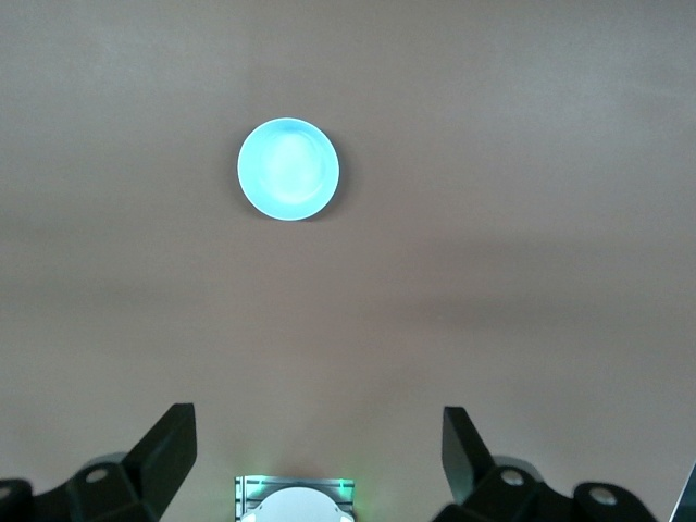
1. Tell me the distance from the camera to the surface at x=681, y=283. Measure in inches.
23.8
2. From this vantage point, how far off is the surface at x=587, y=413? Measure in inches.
26.1
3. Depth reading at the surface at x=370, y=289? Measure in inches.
23.2
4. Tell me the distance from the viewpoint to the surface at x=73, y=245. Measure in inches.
21.9
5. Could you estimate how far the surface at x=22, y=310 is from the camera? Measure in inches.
22.8
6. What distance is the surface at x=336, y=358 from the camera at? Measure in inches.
24.4
